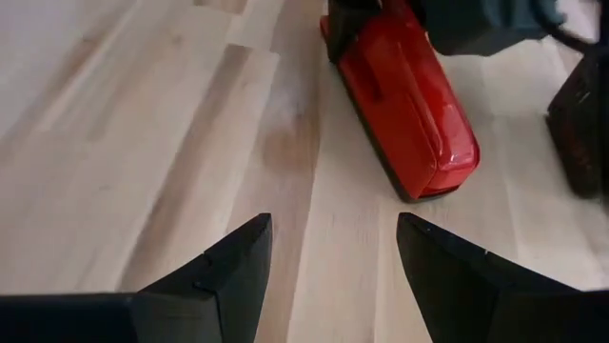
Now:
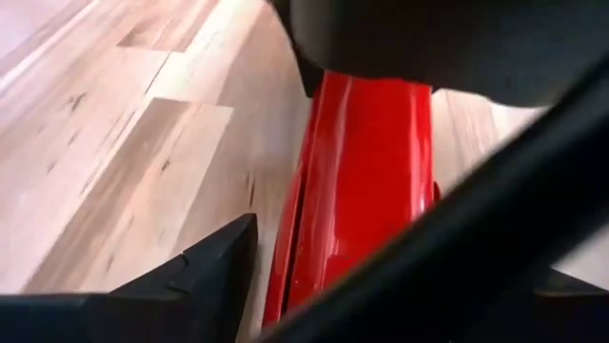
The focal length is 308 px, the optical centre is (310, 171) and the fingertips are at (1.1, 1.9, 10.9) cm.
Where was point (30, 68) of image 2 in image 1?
[139, 14]
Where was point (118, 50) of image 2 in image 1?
[196, 7]
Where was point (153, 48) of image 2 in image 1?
[220, 9]
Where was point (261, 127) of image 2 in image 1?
[297, 67]
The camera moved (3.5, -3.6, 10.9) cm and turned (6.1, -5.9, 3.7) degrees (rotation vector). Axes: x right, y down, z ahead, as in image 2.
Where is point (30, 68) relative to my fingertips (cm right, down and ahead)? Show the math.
In image 1: (139, 14)
Lens distortion: small
Corrected for the turn = (139, 14) rotated by (-6.1, 5.9, -3.7) degrees = (177, 69)
Disparity in x = 177 − 30 = 147 px
Pixels from centre = 177 − 310 = -133 px
Depth = (focal length × move right − pixels from centre × move ahead) ÷ disparity = (308 × 3.5 − (-133) × 10.9) ÷ 147 = (1078 − (-1449.7)) ÷ 147 = 2527.7 ÷ 147 = 17.2 cm
Right of the camera ≈ -15.9 cm
Down from the camera ≈ -5.9 cm
From the fingertips = (right, down, depth) − fingertips = (-15.9, -5.9, 17.2) − (1.1, 1.9, 10.9) = (-17.0, -7.8, 6.3) cm
If I closed now, would that point be between the fingertips? no
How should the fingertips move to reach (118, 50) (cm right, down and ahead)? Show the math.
In image 1: (196, 7)
Lens distortion: small
Corrected for the turn = (196, 7) rotated by (-6.1, 5.9, -3.7) degrees = (227, 57)
Disparity in x = 227 − 118 = 109 px
Pixels from centre = 227 − 310 = -83 px
Depth = (focal length × move right − pixels from centre × move ahead) ÷ disparity = (308 × 3.5 − (-83) × 10.9) ÷ 109 = (1078 − (-904.7)) ÷ 109 = 1982.7 ÷ 109 = 18.2 cm
Right of the camera ≈ -11.5 cm
Down from the camera ≈ -7.3 cm
From the fingertips = (right, down, depth) − fingertips = (-11.5, -7.3, 18.2) − (1.1, 1.9, 10.9) = (-12.6, -9.2, 7.3) cm
If I closed now, would that point be between the fingertips? no
